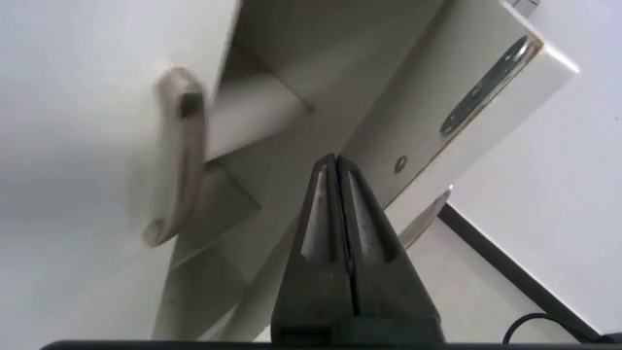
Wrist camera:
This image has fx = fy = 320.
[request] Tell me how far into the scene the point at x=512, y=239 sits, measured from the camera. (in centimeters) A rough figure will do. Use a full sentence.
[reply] Along the camera's viewing axis, the point at x=512, y=239 is 102 centimetres out.
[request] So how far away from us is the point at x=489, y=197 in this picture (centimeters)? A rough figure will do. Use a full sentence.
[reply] The distance from the camera to the point at x=489, y=197 is 101 centimetres.
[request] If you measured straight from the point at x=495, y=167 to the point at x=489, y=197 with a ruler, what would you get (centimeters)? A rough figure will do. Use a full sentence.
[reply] In the real scene, the point at x=495, y=167 and the point at x=489, y=197 are separated by 13 centimetres, point to point.
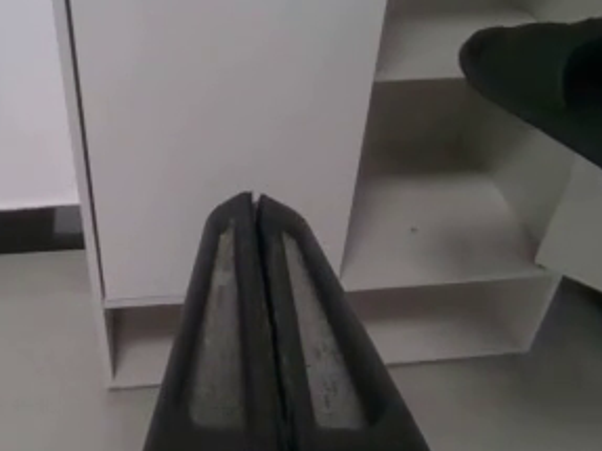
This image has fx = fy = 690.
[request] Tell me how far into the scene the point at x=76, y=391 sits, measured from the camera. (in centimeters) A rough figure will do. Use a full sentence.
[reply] Along the camera's viewing axis, the point at x=76, y=391 is 67 centimetres out.
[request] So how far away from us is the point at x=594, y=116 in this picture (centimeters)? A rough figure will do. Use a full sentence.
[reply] The distance from the camera to the point at x=594, y=116 is 37 centimetres.
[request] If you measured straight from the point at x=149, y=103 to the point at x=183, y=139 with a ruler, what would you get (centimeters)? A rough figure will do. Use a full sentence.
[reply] In the real scene, the point at x=149, y=103 and the point at x=183, y=139 are separated by 4 centimetres, point to point.
